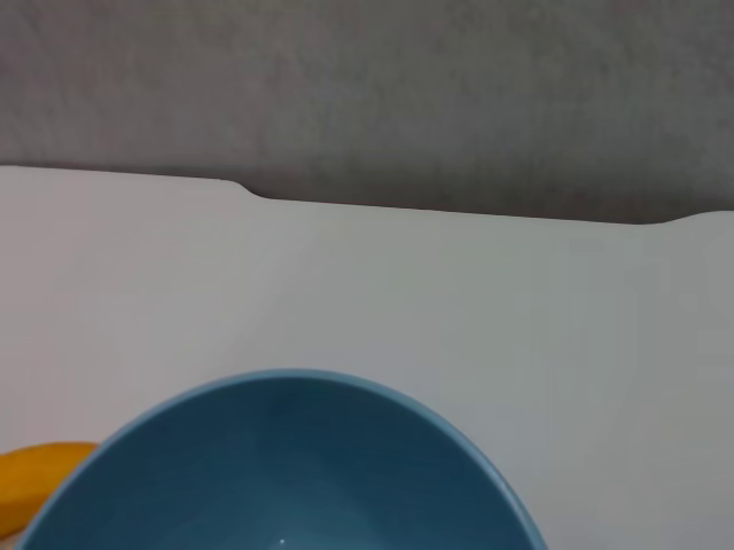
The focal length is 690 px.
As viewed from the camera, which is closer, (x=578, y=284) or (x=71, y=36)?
(x=578, y=284)

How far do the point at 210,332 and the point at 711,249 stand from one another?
35.0cm

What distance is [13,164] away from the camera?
763 millimetres

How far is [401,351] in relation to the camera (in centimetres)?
44.6

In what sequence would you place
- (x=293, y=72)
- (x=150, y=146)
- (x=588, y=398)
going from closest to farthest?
(x=588, y=398) < (x=293, y=72) < (x=150, y=146)

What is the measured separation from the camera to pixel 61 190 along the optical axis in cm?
70.6

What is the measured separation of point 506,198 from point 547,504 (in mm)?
294

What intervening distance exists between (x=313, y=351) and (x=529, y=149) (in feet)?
0.76

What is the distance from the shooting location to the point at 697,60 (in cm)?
45.4

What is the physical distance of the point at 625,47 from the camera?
46.4cm

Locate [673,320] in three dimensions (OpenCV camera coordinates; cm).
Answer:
(18.4, 2.7, 43.0)

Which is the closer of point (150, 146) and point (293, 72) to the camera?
point (293, 72)

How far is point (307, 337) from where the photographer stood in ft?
1.54

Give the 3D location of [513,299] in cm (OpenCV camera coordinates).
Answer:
(9.3, 1.6, 46.8)

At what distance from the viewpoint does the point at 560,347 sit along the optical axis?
1.400ft

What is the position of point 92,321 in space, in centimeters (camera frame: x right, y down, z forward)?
(-21.2, 3.4, 52.6)

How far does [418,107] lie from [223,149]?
0.20m

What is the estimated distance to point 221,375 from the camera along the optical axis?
455mm

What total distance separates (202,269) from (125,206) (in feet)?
0.50

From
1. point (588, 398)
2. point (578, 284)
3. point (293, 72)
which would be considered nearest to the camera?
point (588, 398)

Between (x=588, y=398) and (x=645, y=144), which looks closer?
(x=588, y=398)

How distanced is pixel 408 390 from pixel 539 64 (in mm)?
249

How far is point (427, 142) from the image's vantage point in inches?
22.27
